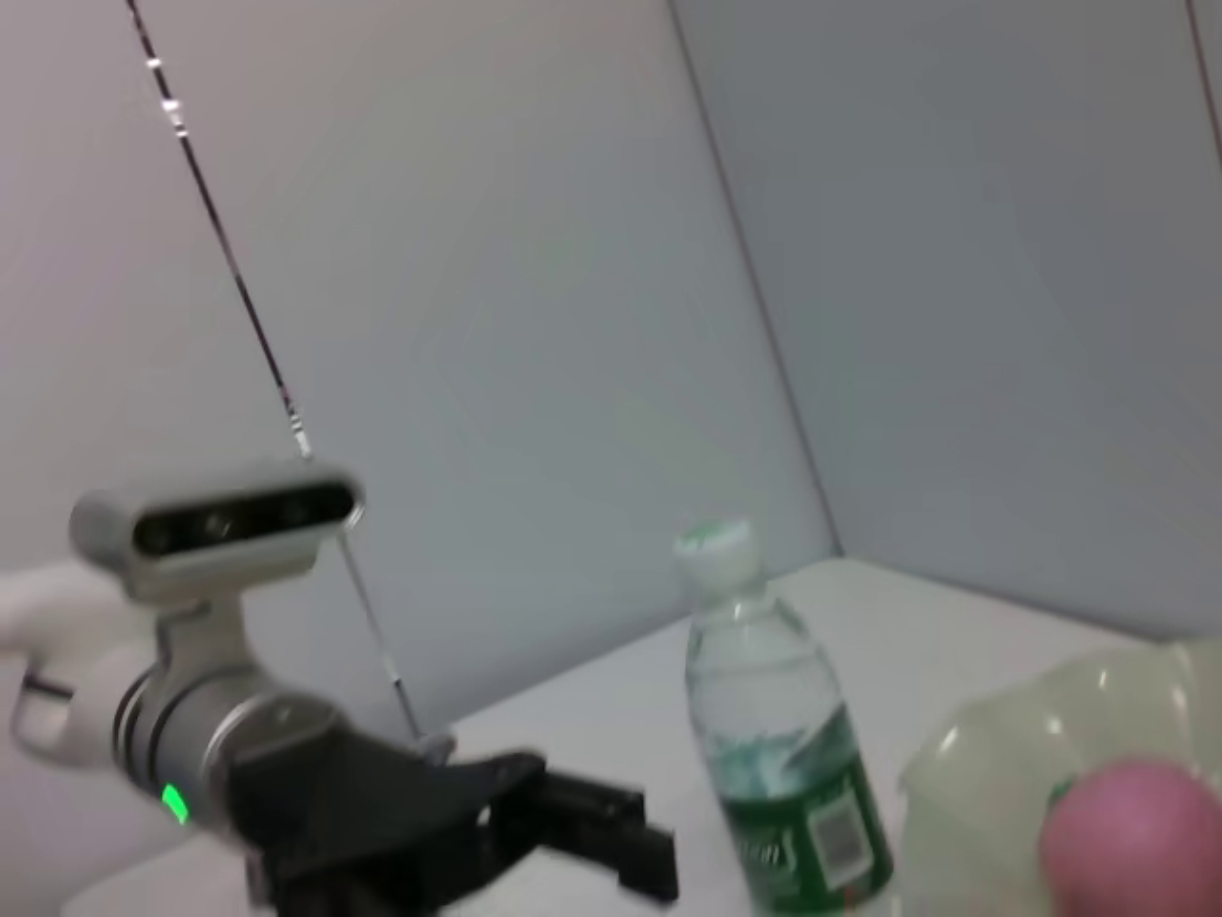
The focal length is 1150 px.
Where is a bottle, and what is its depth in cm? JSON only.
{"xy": [774, 763], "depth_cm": 42.2}
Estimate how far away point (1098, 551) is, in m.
0.64
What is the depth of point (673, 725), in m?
0.70
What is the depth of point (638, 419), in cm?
85.3
